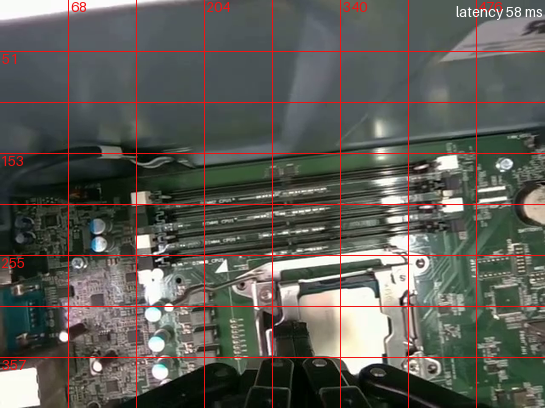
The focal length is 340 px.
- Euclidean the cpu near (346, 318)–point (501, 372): 9.1 cm
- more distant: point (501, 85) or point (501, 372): Point (501, 372)
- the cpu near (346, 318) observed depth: 16.8 cm
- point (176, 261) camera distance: 17.4 cm
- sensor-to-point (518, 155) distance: 18.0 cm
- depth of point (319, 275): 17.4 cm
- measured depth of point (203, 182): 17.5 cm
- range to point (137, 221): 15.9 cm
